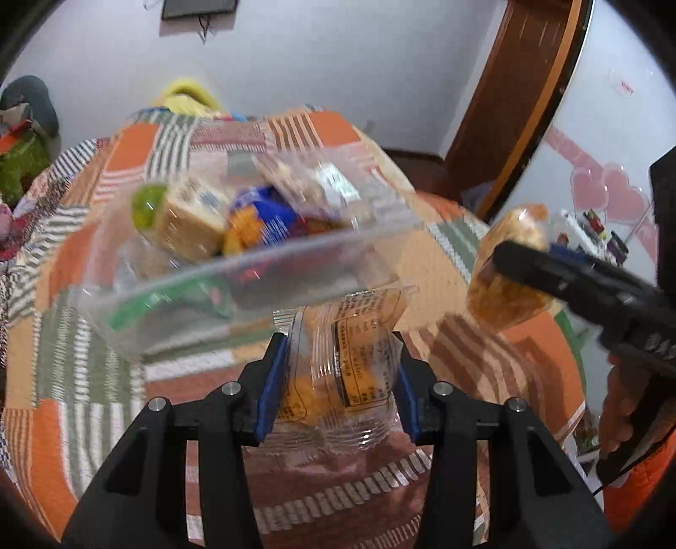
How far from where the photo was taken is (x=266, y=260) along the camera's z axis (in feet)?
0.503

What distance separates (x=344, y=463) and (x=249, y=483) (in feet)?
0.198

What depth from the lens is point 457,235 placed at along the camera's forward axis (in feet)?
1.040

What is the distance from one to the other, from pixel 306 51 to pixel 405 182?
1251mm

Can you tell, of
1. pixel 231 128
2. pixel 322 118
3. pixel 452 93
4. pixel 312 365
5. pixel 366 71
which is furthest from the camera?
pixel 452 93

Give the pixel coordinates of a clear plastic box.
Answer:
(237, 270)

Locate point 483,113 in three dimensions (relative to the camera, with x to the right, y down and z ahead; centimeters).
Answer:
(119.8, -132.0, 159.3)

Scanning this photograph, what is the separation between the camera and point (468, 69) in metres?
1.462

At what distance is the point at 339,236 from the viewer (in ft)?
0.561

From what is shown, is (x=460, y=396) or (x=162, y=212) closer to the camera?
(x=460, y=396)

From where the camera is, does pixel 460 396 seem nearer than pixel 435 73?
Yes

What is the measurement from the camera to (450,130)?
1.964 meters

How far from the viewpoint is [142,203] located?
0.630ft

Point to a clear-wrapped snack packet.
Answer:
(347, 359)

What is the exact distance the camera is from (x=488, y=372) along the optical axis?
0.183 m

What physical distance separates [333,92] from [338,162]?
1.552 meters

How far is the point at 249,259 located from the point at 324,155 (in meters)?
0.180

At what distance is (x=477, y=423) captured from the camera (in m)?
0.061

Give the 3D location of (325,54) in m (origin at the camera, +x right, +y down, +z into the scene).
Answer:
(-0.080, -1.320, 1.149)
